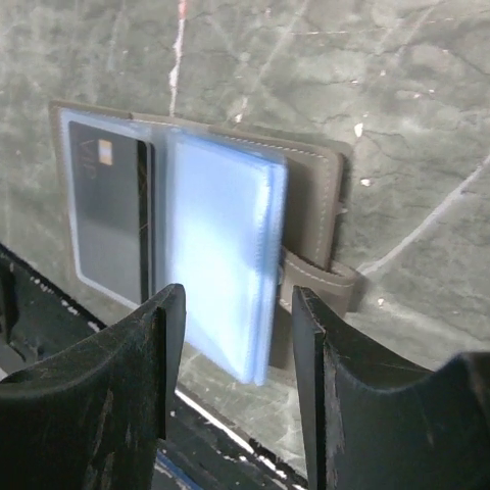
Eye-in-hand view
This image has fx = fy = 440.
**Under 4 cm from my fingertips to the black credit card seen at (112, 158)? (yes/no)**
no

